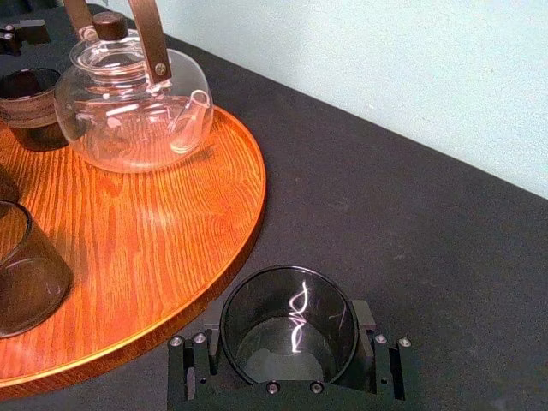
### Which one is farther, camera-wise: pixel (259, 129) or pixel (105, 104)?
pixel (259, 129)

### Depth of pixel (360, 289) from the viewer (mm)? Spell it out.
two hundred thirty-six millimetres

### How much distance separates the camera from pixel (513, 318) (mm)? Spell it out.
two hundred twenty millimetres

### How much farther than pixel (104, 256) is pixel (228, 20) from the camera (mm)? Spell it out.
two hundred twenty millimetres

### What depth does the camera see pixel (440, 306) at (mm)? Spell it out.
two hundred twenty-seven millimetres

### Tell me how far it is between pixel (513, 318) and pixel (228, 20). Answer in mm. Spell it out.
four hundred seventy-nine millimetres

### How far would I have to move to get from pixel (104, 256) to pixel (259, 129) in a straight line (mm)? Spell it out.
two hundred nine millimetres

